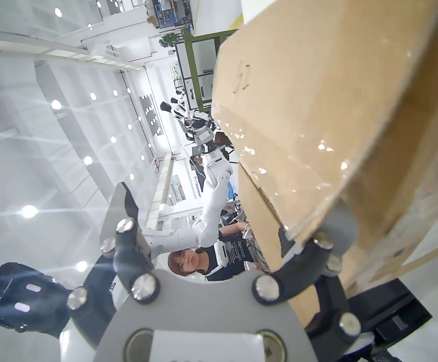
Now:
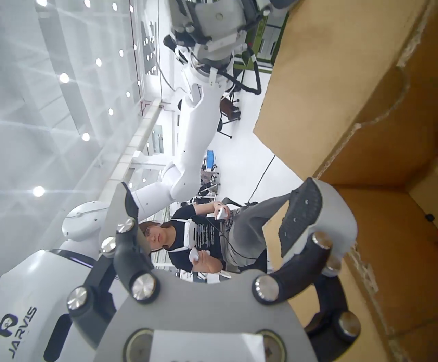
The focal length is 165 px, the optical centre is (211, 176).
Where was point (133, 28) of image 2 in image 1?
[134, 104]
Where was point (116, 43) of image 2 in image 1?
[124, 120]
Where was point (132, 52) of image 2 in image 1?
[138, 122]
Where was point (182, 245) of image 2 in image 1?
[216, 265]
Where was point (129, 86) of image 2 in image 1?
[142, 150]
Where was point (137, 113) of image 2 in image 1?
[153, 171]
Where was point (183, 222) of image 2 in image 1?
[212, 245]
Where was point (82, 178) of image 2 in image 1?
hidden
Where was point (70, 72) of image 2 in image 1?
[92, 154]
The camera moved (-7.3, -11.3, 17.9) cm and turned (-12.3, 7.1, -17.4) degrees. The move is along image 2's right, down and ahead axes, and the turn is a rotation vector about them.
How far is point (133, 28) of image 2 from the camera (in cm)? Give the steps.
In image 1: (134, 104)
Lens distortion: too large to triangulate
Depth ~ 510.6 cm
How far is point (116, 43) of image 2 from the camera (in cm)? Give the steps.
In image 1: (124, 120)
Lens distortion: too large to triangulate
Depth ~ 468.2 cm
